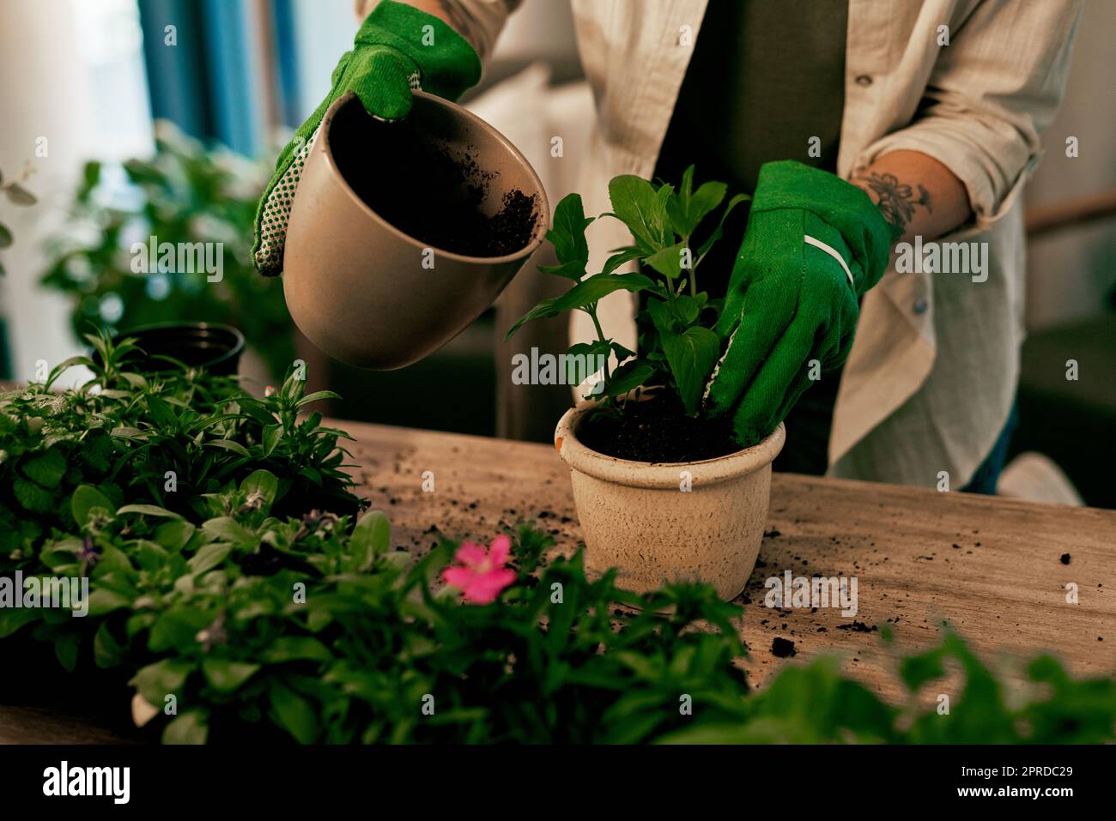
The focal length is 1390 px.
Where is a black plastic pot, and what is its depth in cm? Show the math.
Location: (186, 346)
Edge pixels: (95, 353), (244, 348)
Size in pixels = √((244 - 95)² + (353 - 348)²) = 149 px
True size ≈ 12.0 cm
Depth = focal length · true size / size in pixels = 1390 · 12.0 / 149 = 111.9 cm
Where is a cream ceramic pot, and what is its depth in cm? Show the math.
Location: (385, 263)
Edge pixels: (320, 348), (483, 123)
Size in pixels = √((483 - 320)² + (348 - 123)²) = 278 px
True size ≈ 17.0 cm
Depth = focal length · true size / size in pixels = 1390 · 17.0 / 278 = 85.0 cm
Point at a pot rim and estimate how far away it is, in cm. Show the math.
Location: (409, 238)
Edge pixels: (318, 132), (548, 226)
Size in pixels = √((548 - 318)² + (226 - 132)²) = 248 px
True size ≈ 15.6 cm
Depth = focal length · true size / size in pixels = 1390 · 15.6 / 248 = 87.4 cm
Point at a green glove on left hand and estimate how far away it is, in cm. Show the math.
Location: (795, 292)
Edge pixels: (739, 442), (835, 177)
Size in pixels = √((835 - 739)² + (442 - 177)²) = 282 px
True size ≈ 18.6 cm
Depth = focal length · true size / size in pixels = 1390 · 18.6 / 282 = 91.7 cm
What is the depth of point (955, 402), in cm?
133.2
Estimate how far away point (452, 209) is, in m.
0.95
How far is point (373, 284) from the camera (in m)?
0.84
